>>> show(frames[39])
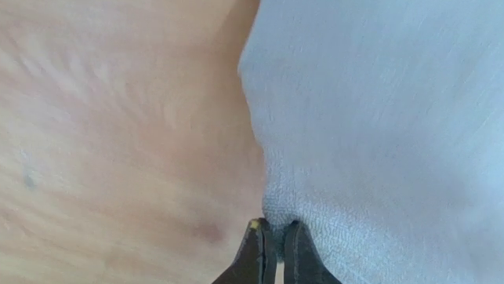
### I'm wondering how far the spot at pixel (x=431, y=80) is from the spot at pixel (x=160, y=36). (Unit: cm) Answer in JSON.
{"answer_cm": 13.2}

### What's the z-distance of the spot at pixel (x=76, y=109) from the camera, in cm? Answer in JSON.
{"answer_cm": 24.4}

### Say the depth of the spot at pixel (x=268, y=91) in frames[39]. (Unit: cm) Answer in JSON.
{"answer_cm": 24.7}

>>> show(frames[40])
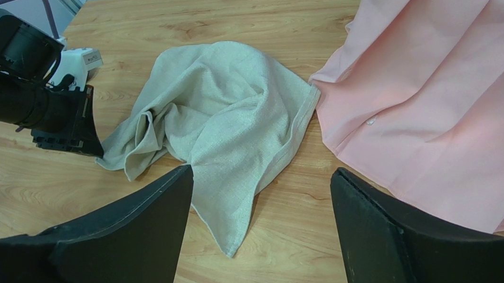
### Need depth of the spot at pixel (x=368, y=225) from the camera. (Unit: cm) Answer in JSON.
{"answer_cm": 9.5}

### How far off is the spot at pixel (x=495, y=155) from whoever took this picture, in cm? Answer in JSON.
{"answer_cm": 28.9}

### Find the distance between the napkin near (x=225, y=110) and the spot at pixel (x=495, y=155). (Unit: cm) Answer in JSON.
{"answer_cm": 32.3}

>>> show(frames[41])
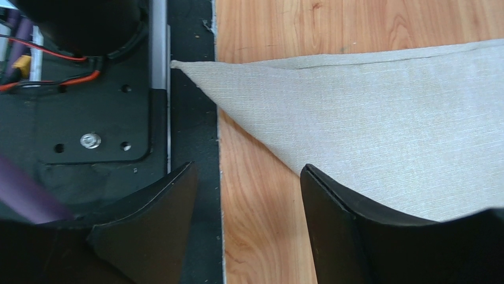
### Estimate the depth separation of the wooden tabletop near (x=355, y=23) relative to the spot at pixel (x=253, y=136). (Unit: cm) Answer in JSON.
{"answer_cm": 3.6}

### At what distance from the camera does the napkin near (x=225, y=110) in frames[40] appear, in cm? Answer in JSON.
{"answer_cm": 44.6}

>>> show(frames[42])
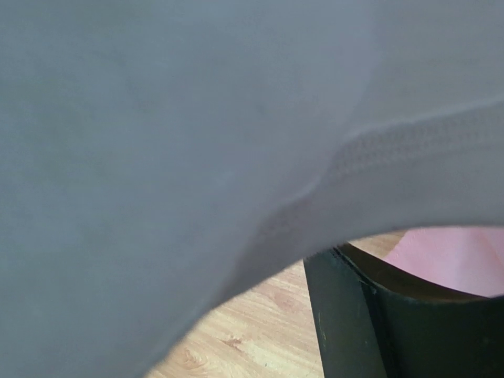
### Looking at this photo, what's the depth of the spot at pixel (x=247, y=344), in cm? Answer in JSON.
{"answer_cm": 31.8}

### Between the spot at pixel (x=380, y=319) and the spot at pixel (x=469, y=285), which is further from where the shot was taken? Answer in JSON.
{"answer": "spot at pixel (x=469, y=285)"}

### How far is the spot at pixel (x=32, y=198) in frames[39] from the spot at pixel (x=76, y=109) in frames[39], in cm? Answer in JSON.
{"answer_cm": 5.0}

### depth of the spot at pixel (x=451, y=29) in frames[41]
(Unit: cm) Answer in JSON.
{"answer_cm": 24.2}

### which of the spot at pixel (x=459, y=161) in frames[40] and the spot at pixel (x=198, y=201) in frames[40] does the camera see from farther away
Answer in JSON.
{"answer": "spot at pixel (x=198, y=201) in frames[40]"}

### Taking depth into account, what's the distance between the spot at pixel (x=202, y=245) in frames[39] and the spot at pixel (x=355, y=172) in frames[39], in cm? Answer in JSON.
{"answer_cm": 8.9}

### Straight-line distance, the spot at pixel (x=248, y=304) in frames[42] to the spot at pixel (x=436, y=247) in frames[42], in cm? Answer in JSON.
{"answer_cm": 16.5}

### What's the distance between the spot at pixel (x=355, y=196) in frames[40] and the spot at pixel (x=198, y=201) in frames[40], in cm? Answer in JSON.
{"answer_cm": 30.3}

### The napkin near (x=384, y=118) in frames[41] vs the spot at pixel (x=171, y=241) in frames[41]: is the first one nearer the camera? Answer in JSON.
{"answer": false}

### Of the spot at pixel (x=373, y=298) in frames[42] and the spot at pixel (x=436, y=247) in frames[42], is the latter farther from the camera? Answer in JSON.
{"answer": true}

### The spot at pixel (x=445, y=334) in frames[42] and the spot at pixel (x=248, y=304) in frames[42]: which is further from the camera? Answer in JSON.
{"answer": "spot at pixel (x=248, y=304) in frames[42]"}

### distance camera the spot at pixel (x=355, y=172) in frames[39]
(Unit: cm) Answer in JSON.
{"answer_cm": 25.5}

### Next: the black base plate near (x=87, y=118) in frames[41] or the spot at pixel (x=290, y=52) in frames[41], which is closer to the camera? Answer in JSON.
{"answer": "black base plate near (x=87, y=118) in frames[41]"}

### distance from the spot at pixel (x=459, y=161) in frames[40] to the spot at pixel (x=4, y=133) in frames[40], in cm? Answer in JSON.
{"answer_cm": 83.9}

